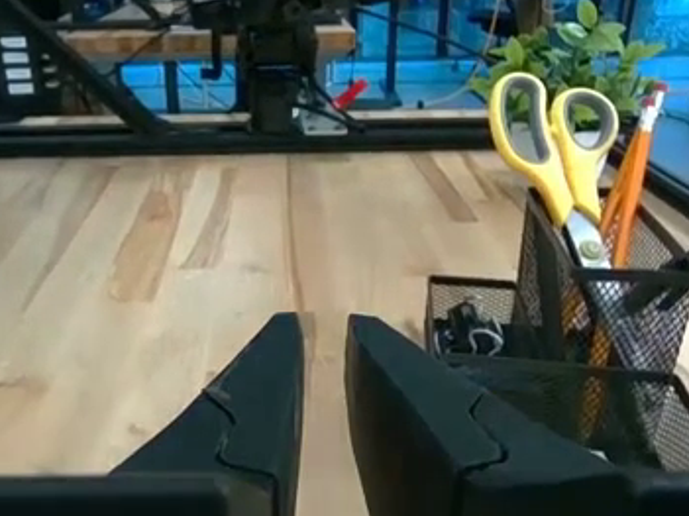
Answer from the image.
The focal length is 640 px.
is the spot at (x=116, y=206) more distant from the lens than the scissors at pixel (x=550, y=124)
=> Yes
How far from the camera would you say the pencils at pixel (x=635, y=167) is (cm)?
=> 34.7 centimetres
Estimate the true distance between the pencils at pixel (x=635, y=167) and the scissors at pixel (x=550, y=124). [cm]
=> 4.9 centimetres
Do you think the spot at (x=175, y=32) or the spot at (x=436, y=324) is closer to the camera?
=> The spot at (x=436, y=324)
